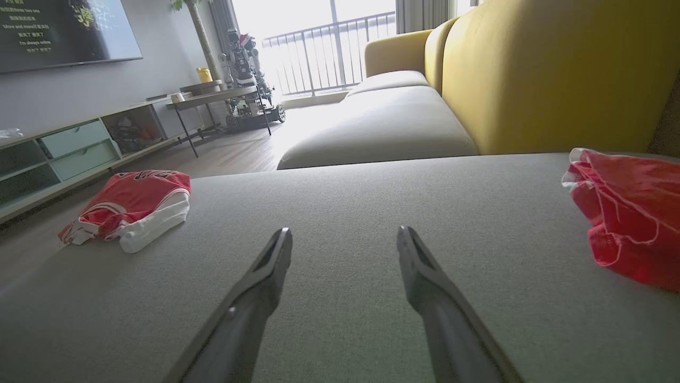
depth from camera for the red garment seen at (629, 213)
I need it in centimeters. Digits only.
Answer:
20
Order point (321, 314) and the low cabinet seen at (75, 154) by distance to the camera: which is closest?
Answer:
point (321, 314)
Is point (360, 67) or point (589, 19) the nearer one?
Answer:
point (589, 19)
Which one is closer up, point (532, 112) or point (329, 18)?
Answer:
point (532, 112)
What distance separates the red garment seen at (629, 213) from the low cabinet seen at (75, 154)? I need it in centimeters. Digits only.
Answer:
265
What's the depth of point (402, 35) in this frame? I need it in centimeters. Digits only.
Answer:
250
